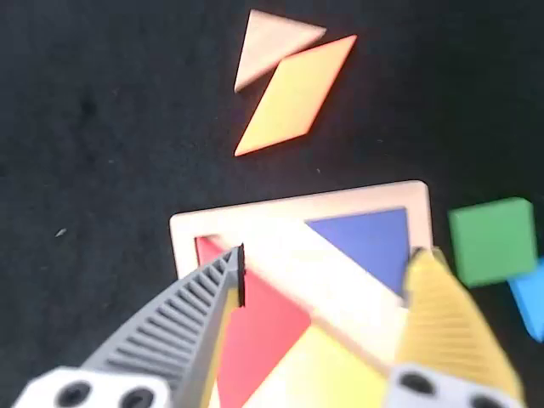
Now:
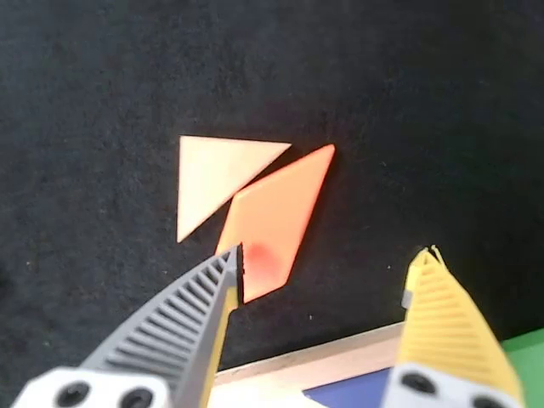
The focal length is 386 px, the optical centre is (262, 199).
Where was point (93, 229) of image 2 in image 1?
[169, 74]
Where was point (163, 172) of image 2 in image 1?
[230, 38]
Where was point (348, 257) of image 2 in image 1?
[356, 124]
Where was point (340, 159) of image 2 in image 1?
[358, 49]
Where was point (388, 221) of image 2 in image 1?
[388, 99]
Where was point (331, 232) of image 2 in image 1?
[346, 102]
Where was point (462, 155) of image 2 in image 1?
[445, 57]
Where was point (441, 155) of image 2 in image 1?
[431, 54]
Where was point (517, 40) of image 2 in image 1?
out of view
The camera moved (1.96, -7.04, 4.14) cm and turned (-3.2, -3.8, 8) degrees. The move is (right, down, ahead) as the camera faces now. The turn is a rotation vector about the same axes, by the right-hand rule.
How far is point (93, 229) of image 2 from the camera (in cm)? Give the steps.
Same point in image 1: (169, 74)
Lens distortion: small
With the camera's turn undone = (169, 74) rotated by (3.2, 3.8, -8) degrees = (176, 64)
Shift in y = 64 - 229 = -165 px
Pixels from centre = 64 - 199 = -135 px
Depth = (focal length * move down - pixels from centre * move ahead) / shift = (386 * (-7.04) - (-135) * 4.14) / (-165) = (-2717.44 - (-558.9)) / (-165) = -2158.54 / (-165) = 13.1 cm
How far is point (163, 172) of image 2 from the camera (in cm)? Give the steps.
Same point in image 1: (230, 38)
Lens distortion: small
With the camera's turn undone = (230, 38) rotated by (3.2, 3.8, -8) degrees = (231, 17)
Shift in y = 17 - 172 = -155 px
Pixels from centre = 17 - 199 = -182 px
Depth = (focal length * move down - pixels from centre * move ahead) / shift = (386 * (-7.04) - (-182) * 4.14) / (-155) = (-2717.44 - (-753.48)) / (-155) = -1963.96 / (-155) = 12.7 cm
